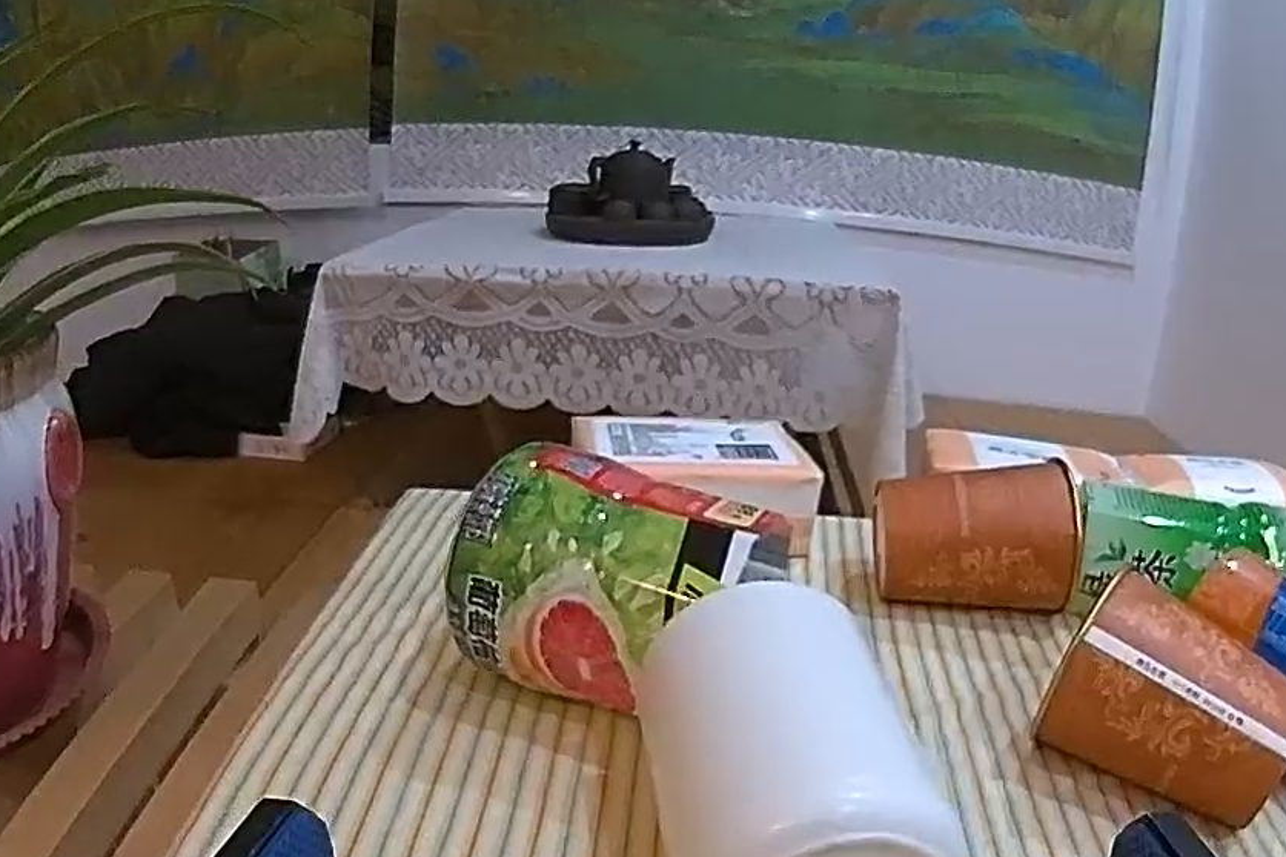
Which side of the photo, top or bottom, should a crop start from so that the white cup at (815, 843) disappears before the orange paper cup at (994, 532)?
[A] bottom
[B] top
A
If a strip of tape covers one side edge of the picture far enough to hide the green bottle at (1148, 532) but not the white cup at (815, 843), which edge is it on: left or right?
[A] left
[B] right
B
In pixel coordinates where y counts downward from the top row, which of the orange paper cup at (994, 532) or the white cup at (815, 843) has the smaller y value?
[A] the orange paper cup
[B] the white cup
A
If x runs from the photo's left edge rightward, is the green bottle at (1148, 532)'s x minus the white cup at (815, 843)'s x negative?
[A] no
[B] yes
A
Is it correct to say that the white cup at (815, 843) sits nearer to the camera than the green bottle at (1148, 532)?
[A] yes
[B] no
A
